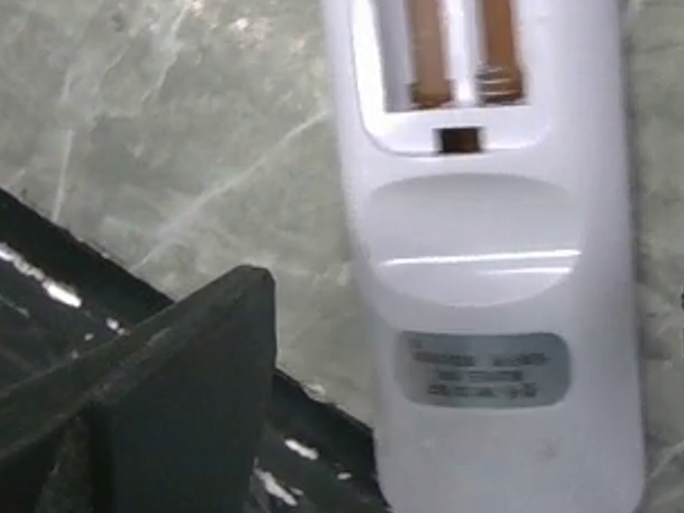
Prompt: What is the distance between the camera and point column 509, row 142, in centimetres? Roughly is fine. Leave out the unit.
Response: 14

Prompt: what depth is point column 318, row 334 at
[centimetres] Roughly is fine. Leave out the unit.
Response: 18

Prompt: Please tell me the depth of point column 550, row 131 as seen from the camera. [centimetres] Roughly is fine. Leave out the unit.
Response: 14

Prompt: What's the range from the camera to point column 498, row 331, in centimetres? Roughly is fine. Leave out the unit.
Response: 15

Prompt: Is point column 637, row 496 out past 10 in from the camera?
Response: no

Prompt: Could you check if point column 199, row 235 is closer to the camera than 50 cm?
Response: yes

